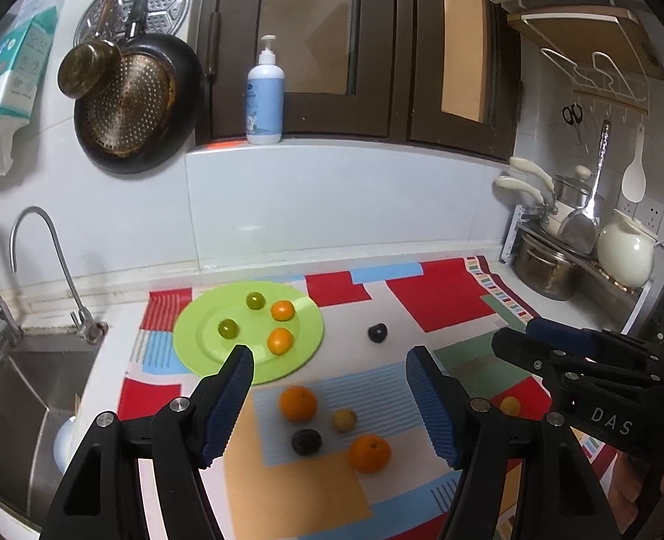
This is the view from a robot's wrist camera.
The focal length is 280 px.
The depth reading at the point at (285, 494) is 197 mm.
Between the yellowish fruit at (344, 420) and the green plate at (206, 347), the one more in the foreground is the yellowish fruit.
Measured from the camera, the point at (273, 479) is 210 mm away.
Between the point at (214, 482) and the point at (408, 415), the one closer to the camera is the point at (214, 482).
